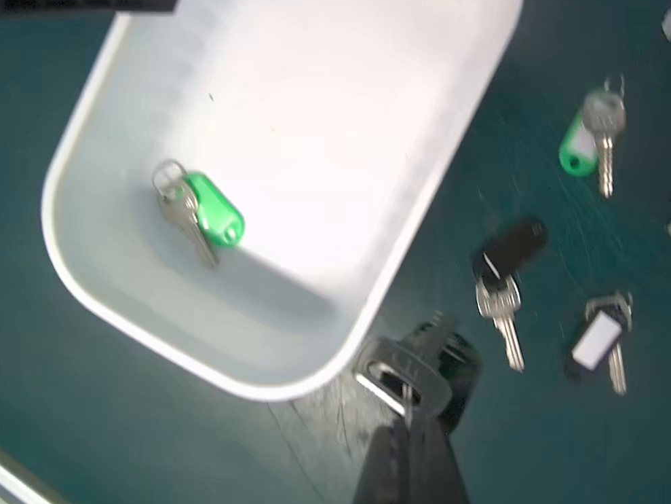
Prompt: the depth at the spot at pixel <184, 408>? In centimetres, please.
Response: 30.5 centimetres

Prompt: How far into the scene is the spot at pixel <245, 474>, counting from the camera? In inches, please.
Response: 11.9 inches

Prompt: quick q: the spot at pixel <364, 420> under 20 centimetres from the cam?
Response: Nope

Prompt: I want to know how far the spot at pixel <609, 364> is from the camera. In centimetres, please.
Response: 26.0 centimetres

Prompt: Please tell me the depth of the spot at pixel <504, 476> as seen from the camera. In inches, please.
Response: 10.9 inches

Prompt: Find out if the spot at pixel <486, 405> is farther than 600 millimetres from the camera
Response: Nope

